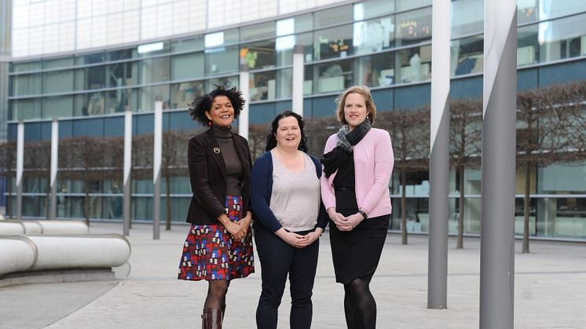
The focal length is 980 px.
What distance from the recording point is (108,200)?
157 ft

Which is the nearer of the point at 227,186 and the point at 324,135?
the point at 227,186

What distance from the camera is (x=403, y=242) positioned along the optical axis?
27.2m

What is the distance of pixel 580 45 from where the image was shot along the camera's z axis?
27.8m

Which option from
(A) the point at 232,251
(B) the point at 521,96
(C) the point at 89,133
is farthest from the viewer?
(C) the point at 89,133

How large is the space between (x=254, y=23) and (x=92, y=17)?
11771 millimetres

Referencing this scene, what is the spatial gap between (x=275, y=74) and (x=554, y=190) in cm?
1462

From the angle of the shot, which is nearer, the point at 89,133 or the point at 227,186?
the point at 227,186

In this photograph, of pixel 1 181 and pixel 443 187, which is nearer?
pixel 443 187

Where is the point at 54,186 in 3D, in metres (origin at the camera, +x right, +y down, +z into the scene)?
(-8.96, 0.83, 37.00)

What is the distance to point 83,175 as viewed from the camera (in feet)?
131

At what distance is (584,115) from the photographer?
2456cm

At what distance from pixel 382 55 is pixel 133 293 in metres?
24.3

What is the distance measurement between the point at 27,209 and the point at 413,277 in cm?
4020

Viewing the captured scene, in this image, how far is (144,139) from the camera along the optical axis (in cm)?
3825

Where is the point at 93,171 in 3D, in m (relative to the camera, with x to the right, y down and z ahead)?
(-7.97, 0.28, 39.38)

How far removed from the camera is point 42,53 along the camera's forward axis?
5091 cm

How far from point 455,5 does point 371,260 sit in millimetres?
26725

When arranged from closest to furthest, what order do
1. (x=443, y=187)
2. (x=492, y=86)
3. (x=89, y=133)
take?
1. (x=492, y=86)
2. (x=443, y=187)
3. (x=89, y=133)

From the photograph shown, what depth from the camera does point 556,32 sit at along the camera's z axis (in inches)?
1125

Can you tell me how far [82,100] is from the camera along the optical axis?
4903 cm

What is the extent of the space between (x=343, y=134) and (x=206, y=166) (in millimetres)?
984

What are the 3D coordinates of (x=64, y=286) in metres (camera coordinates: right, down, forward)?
(-2.89, 1.55, 12.43)
